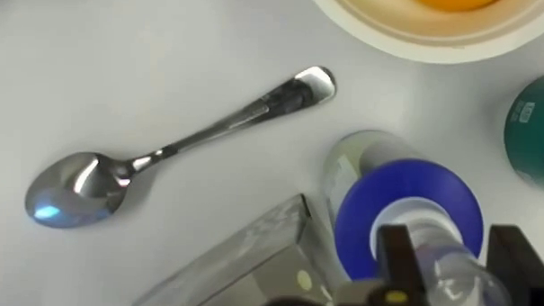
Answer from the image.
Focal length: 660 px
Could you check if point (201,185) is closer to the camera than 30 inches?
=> Yes
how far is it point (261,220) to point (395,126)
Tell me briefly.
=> Roughly 3.5 inches in a straight line.
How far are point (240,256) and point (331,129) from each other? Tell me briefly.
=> Looks like 4.3 inches.
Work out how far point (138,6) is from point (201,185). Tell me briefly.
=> Somewhere around 3.9 inches.
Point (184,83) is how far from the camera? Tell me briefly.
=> Around 14.1 inches.
